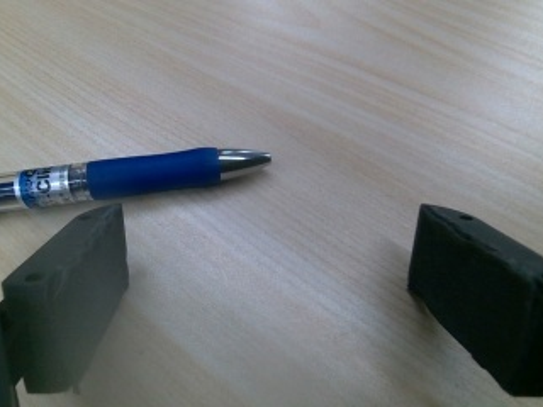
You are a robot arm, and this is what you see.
Which of the two, point column 139, row 58 or the pen at column 131, row 173, is further from the camera? Reply in plain English. Seen from the camera, of point column 139, row 58 and the pen at column 131, row 173 the further one is point column 139, row 58.
Which has the lower depth value, point column 482, row 163 or point column 92, row 314? Reply in plain English. Out of point column 482, row 163 and point column 92, row 314, closest to the camera is point column 92, row 314.
From the camera, how far is point column 294, row 277 (cm)? Round it. Reply in plain English. The z-distance from the camera to point column 294, row 277 is 10 centimeters.
How far does the pen at column 131, row 173 sit from point column 482, row 163 (cm)? Round it. Reply in plain English. Straight-line distance, point column 482, row 163 to the pen at column 131, row 173: 11 centimeters.
